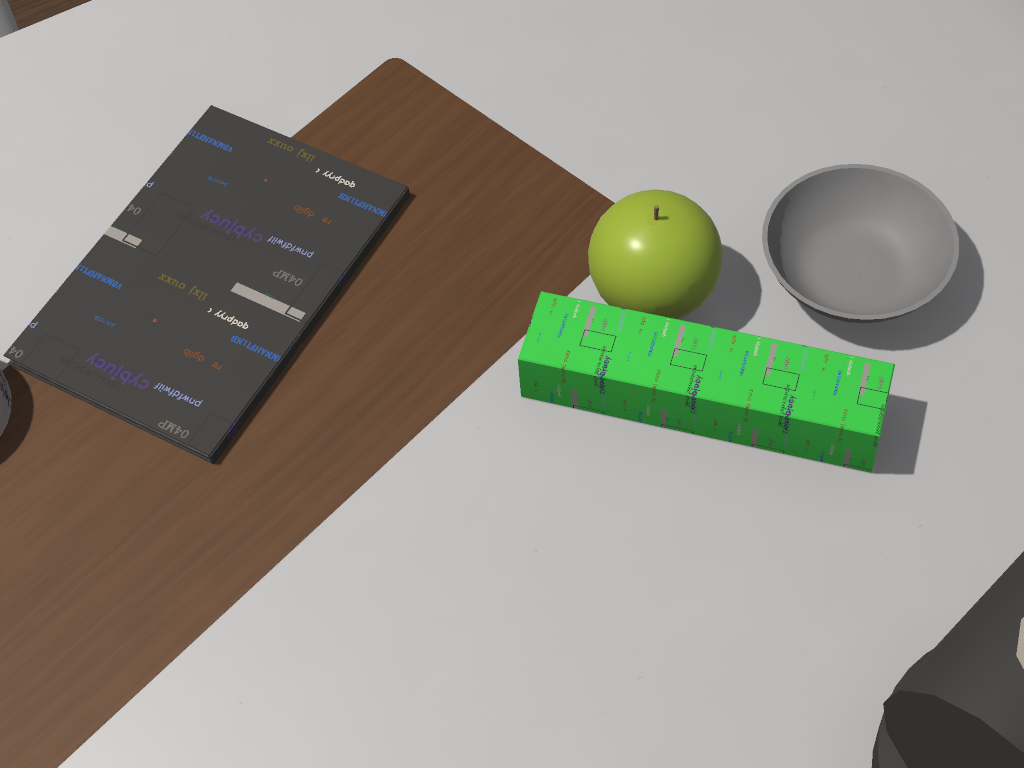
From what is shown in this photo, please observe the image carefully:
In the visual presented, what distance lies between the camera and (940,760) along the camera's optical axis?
2.512ft

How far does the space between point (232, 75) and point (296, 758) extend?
46.6 centimetres

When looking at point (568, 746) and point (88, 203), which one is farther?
point (88, 203)

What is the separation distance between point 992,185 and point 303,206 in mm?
412

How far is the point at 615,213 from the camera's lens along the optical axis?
98.7cm

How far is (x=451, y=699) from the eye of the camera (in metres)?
0.904

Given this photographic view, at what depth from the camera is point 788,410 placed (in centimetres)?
94.0

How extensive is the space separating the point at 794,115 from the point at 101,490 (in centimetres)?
47.4

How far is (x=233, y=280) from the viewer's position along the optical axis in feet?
3.419

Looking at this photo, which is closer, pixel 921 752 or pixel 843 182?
pixel 921 752

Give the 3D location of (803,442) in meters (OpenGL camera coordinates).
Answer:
(0.156, -0.031, -0.955)

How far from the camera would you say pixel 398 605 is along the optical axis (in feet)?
3.065

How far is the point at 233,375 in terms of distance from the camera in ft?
3.301

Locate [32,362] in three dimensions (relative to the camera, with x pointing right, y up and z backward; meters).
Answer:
(-0.274, 0.012, -1.018)

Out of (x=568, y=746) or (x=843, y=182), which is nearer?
(x=568, y=746)

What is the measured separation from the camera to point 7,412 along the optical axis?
39.41 inches

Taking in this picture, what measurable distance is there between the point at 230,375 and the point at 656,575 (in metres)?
0.267
